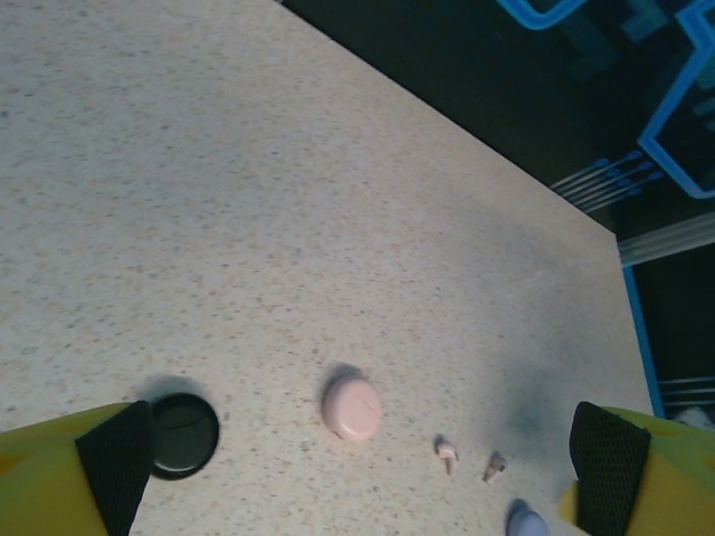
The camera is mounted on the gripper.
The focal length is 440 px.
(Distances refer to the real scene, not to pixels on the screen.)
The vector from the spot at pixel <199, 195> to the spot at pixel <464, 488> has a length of 345 mm.
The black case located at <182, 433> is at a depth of 252 mm.
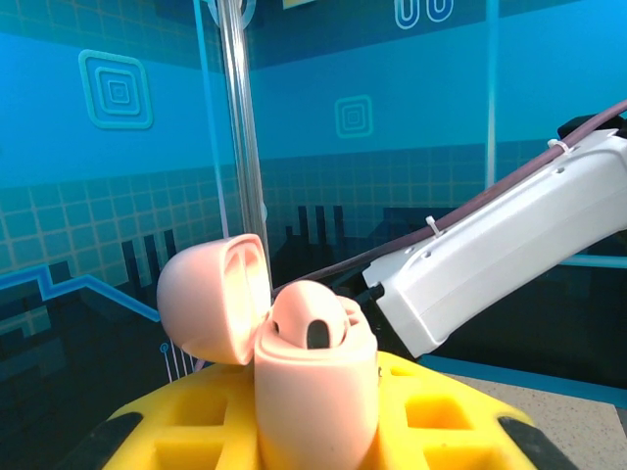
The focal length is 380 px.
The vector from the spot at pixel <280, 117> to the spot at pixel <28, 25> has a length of 439 mm.
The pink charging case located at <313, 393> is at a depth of 58 mm.
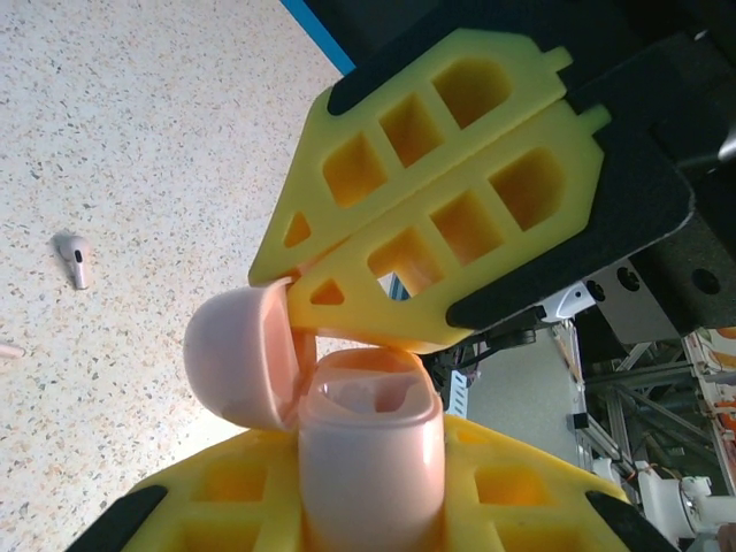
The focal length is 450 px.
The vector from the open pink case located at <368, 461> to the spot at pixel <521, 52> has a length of 66 mm.
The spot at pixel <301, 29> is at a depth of 555 mm.
